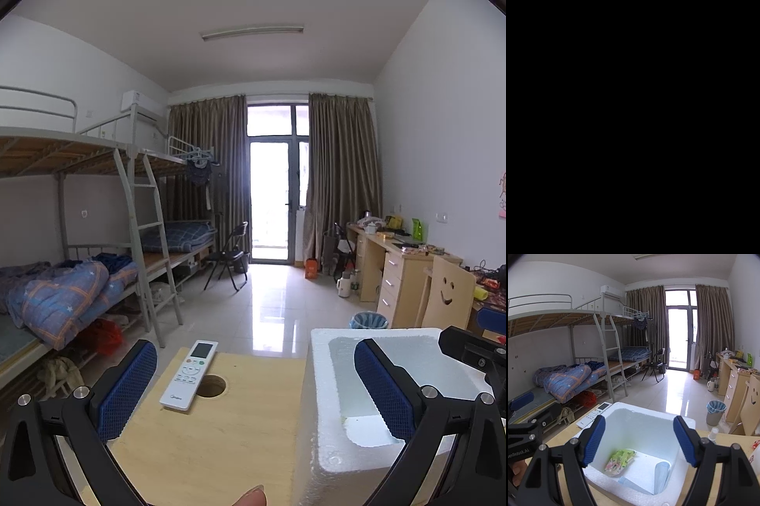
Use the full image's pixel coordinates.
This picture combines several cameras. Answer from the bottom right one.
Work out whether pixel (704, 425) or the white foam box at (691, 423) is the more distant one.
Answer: Pixel (704, 425) is further.
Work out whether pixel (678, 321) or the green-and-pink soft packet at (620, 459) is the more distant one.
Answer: Pixel (678, 321) is further.
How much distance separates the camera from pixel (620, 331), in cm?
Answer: Depth: 357.0 centimeters.
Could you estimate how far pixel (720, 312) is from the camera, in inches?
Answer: Maybe 85.6 inches.
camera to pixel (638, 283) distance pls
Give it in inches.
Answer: Roughly 118.1 inches from the viewpoint.
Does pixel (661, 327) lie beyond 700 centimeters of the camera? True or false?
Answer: false
